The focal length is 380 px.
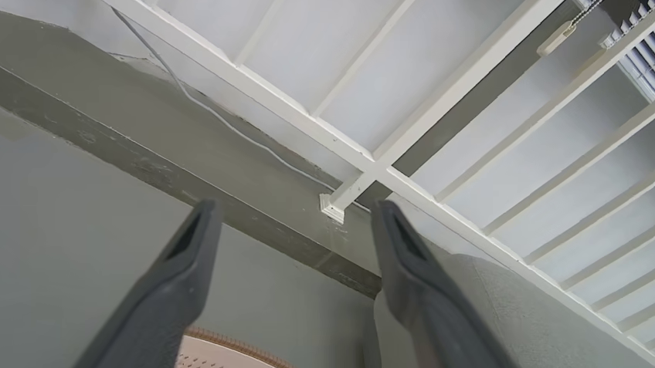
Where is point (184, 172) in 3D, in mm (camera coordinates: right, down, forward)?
(-273, -23, 700)

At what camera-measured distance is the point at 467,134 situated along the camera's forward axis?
1.062m

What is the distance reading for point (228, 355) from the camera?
1.438 feet

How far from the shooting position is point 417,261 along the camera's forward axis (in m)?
0.086

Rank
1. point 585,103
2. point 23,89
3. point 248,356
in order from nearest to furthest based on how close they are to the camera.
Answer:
point 248,356 → point 23,89 → point 585,103

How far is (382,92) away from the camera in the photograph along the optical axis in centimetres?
104.4

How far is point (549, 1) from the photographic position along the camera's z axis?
0.709 meters

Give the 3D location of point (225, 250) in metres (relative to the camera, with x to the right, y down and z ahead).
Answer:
(-0.198, 0.130, 0.722)

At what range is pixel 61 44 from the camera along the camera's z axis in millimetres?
704

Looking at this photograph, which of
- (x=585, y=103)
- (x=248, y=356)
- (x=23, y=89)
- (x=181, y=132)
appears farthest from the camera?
(x=585, y=103)

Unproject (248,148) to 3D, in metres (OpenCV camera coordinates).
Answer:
(-0.193, -0.087, 0.909)

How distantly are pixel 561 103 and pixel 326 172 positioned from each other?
22.45 inches

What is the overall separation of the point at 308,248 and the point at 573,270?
84.4cm

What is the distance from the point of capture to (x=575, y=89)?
2.678ft

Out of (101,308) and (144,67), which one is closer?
(101,308)

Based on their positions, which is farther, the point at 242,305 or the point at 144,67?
the point at 144,67

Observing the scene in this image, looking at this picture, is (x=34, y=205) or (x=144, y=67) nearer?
(x=34, y=205)

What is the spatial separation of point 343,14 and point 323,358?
2.506 feet

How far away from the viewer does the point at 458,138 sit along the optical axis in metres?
1.072

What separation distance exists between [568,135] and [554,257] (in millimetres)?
351

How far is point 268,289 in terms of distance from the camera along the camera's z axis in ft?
2.396

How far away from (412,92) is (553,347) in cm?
68.8

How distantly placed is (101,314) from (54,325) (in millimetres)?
60
